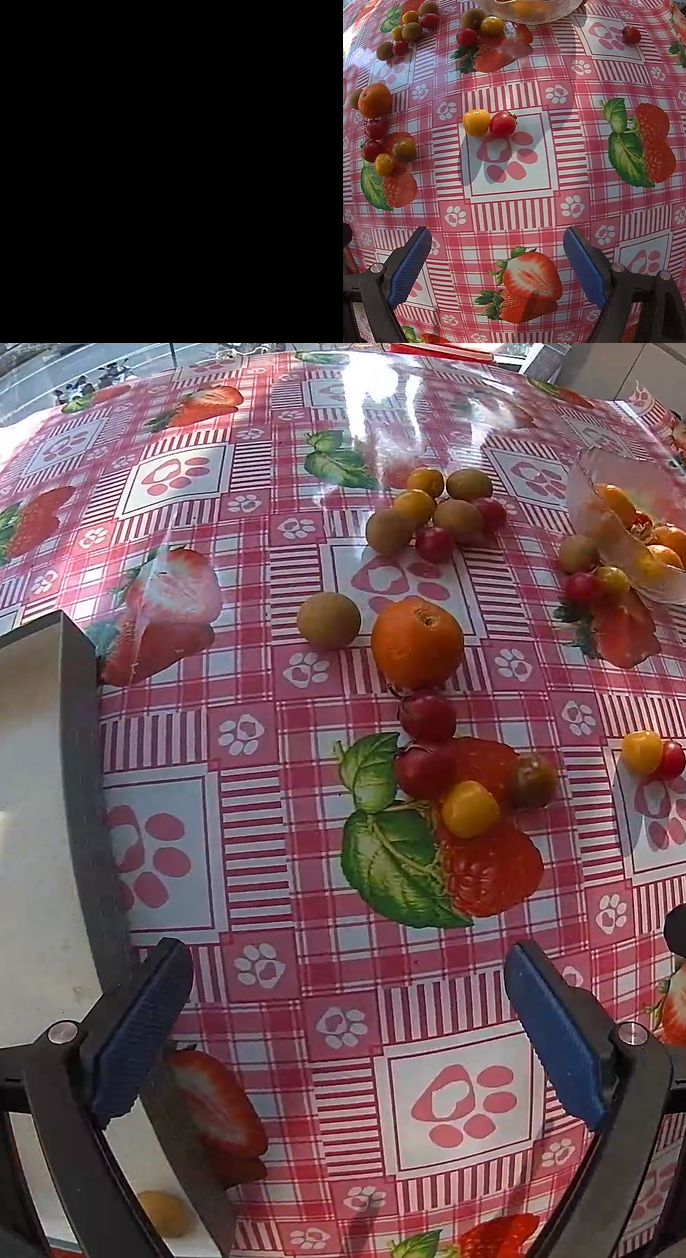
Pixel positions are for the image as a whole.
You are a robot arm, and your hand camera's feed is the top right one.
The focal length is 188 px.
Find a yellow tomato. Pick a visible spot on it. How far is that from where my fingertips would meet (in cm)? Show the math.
Where the fingertips would meet: at (498, 230), depth: about 12.9 cm
Yellow tomato: at (476, 122), depth: about 13.8 cm
Forward = object depth - fingertip depth = 13.8 - 12.9 = 0.9 cm
Right of the fingertips: about -1.7 cm
Down from the fingertips: about -7.9 cm
Straight-line distance = sqrt(forward^2 + right^2 + down^2) = sqrt(0.9^2 + (-1.7)^2 + (-7.9)^2) = 8.1 cm
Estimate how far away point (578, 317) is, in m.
0.14
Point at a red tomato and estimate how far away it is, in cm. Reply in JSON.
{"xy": [502, 123], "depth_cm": 13.6}
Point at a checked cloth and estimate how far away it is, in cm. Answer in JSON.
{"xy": [511, 215], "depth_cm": 15.1}
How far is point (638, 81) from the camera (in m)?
0.13
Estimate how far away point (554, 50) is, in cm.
14.3
